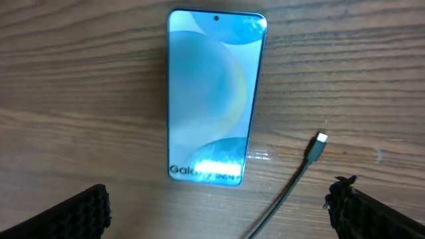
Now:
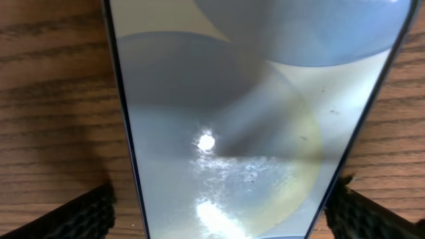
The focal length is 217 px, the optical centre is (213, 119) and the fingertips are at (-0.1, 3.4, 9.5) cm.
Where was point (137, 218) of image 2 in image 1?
[162, 128]
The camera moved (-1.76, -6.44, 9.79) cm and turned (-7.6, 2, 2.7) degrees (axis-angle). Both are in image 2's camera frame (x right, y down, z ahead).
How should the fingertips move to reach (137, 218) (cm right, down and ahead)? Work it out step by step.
Same point in image 1: (162, 128)
Lens distortion: small
Without the rotation = (162, 128) rotated by (7.6, -2, -2.7) degrees = (154, 102)
Parallax in y = 102 - 218 = -116 px
Pixels from centre = 102 - 119 = -17 px
Depth = (focal length * move down - pixels from centre * move ahead) / parallax = (217 * (-6.44) - (-17) * 9.79) / (-116) = (-1397.48 - (-166.43)) / (-116) = -1231.05 / (-116) = 10.6 cm
Right of the camera = (x - centre x) * depth / focal length = (137 - 213) * 10.6 / 217 = -3.7 cm
Down from the camera = (y - centre y) * depth / focal length = (218 - 119) * 10.6 / 217 = 4.8 cm
Offset = (right, down, depth) - fingertips = (-3.7, 4.8, 10.6) - (-0.1, 3.4, 9.5) = (-3.6, 1.4, 1.1) cm
Between the fingers? no
